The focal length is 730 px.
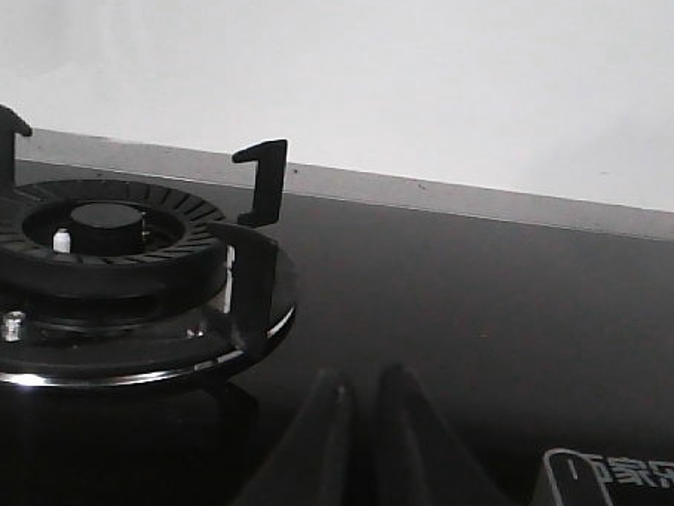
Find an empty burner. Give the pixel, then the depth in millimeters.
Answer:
(94, 260), 306 millimeters

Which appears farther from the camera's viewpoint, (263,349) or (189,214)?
(189,214)

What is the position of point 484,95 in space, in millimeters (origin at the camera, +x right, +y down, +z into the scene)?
(119, -126, 578)

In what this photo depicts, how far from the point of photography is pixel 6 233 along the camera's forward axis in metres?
0.320

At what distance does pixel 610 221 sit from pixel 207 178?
0.313m

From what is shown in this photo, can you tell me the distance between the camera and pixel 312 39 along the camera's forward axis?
562 mm

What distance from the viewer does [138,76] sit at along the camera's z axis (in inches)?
22.79

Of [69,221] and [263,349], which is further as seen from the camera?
[69,221]

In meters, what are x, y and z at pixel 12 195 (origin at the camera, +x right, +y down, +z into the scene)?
(-0.157, -0.028, 0.363)

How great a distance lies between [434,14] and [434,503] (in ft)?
1.727

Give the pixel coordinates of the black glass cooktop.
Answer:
(487, 304)

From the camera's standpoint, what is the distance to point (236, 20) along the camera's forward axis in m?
0.557

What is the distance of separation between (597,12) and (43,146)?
0.437 metres

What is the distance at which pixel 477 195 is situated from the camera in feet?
1.918

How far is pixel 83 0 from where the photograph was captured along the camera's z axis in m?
0.558

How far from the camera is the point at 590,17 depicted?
0.554 metres

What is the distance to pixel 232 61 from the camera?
1.870 ft

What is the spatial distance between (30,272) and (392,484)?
254 mm

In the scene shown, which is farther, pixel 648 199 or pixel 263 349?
pixel 648 199
